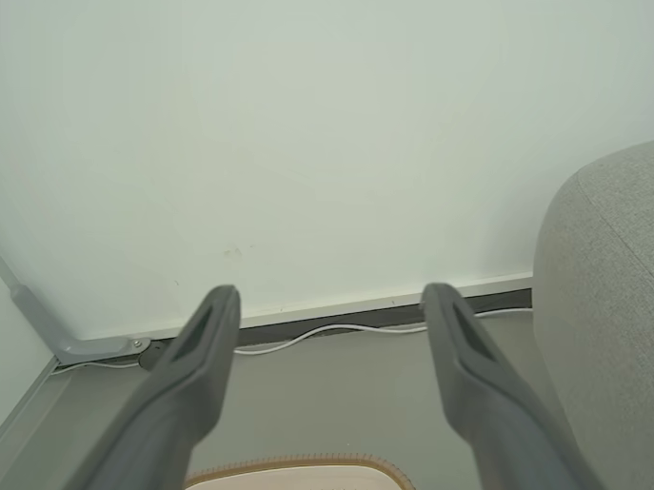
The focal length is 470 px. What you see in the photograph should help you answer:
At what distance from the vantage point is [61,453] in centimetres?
70.9

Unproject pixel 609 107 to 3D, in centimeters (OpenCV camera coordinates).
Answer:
(34.1, -16.5, 57.7)

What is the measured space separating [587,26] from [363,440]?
1.822 ft

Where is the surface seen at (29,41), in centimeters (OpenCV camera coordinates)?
(-37.8, -25.9, 59.2)

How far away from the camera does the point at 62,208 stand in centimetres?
71.5

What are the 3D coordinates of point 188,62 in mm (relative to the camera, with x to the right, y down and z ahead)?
(-171, -228, 592)

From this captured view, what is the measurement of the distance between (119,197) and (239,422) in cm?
37.7

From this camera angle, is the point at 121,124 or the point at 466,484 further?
the point at 121,124

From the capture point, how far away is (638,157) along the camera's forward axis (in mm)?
426

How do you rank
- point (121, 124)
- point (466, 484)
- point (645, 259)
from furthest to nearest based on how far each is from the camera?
point (121, 124)
point (466, 484)
point (645, 259)

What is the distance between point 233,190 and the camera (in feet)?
2.228

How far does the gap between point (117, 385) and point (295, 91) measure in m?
0.585

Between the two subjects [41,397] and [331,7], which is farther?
[41,397]

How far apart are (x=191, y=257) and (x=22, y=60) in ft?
1.142

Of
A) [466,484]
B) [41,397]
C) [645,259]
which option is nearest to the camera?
[645,259]

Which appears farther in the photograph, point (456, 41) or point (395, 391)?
point (395, 391)

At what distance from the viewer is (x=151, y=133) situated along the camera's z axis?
645 millimetres

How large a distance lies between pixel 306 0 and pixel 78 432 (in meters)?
0.721

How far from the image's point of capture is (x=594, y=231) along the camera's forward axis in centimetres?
39.1

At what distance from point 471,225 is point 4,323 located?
0.746 metres

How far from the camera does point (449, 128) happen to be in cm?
61.0

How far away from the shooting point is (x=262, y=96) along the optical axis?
0.608 metres

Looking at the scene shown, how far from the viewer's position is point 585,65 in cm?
55.5
